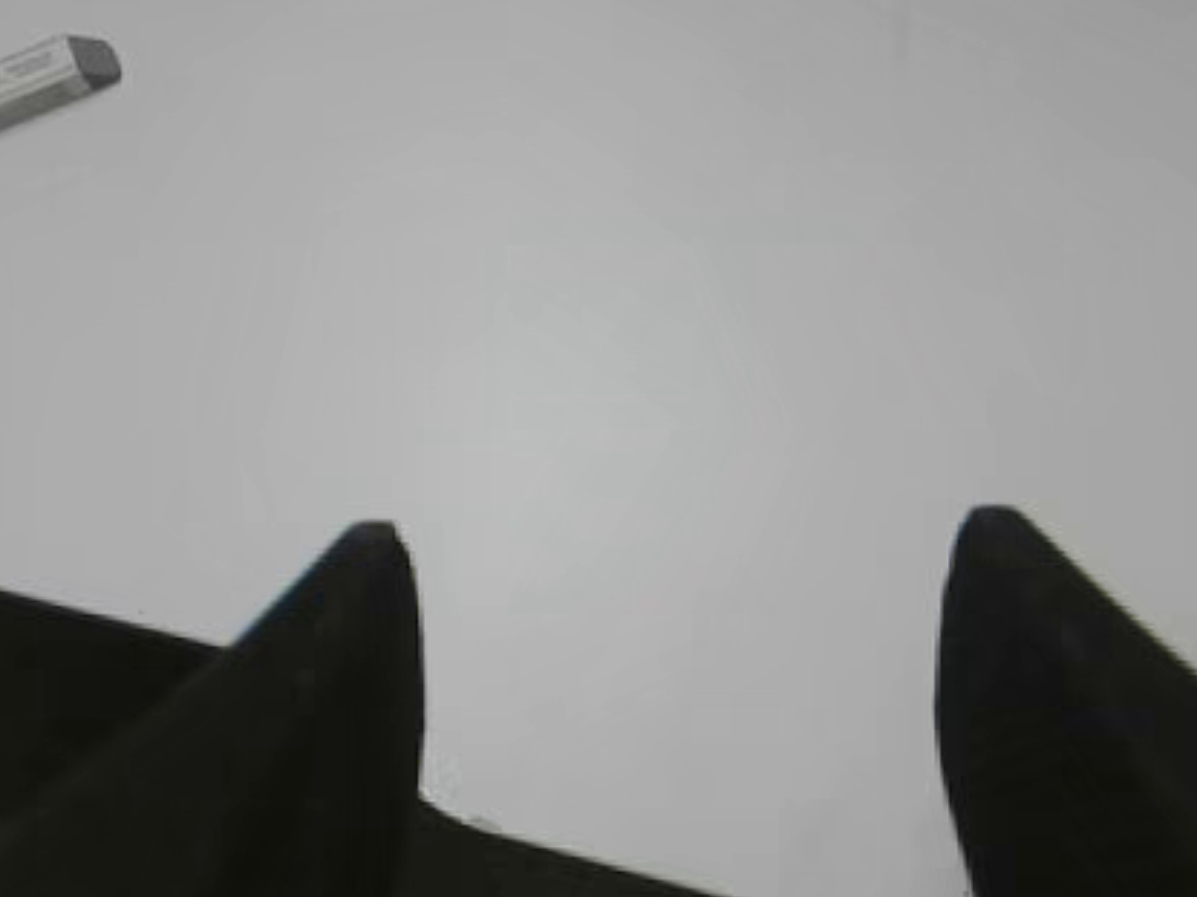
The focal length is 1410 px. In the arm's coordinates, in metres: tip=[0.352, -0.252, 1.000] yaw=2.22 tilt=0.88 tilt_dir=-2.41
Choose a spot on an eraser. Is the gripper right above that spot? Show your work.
Eraser: at (4, 90)
Going straight down, the gripper lands at: (775, 867)
Gap right in the picture ≈ -0.215 m
Gap up in the picture ≈ 0.217 m
Picture right, in the arm's axes = (cos(yaw), sin(yaw)) = (cos(2.22), sin(2.22)) = (-0.605, 0.797)
Picture up, in the arm's axes = (-sin(yaw), cos(yaw)) = (-0.797, -0.605)
Move = gap right * picture right + gap up * picture up = -0.215 * (-0.605, 0.797) + 0.217 * (-0.797, -0.605) = (-0.043, -0.303) m
Goal = tip + move = (0.352, -0.252) + (-0.043, -0.303) = (0.309, -0.555) m
Distance to move = sqrt((-0.043)^2 + (-0.303)^2) = 0.306 m
Lined up (within 0.02 m)? 0.306 >= 0.02, so no
